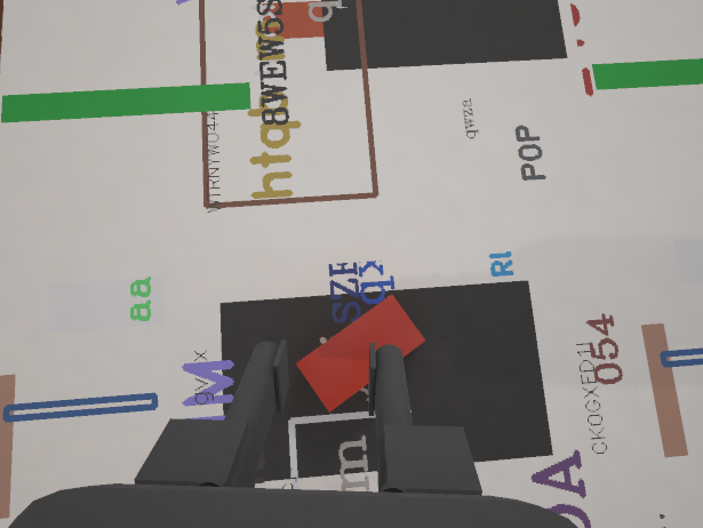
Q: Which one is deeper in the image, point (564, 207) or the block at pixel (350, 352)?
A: point (564, 207)
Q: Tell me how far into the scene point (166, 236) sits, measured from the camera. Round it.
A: approximately 8 in
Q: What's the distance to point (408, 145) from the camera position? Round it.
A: approximately 8 in
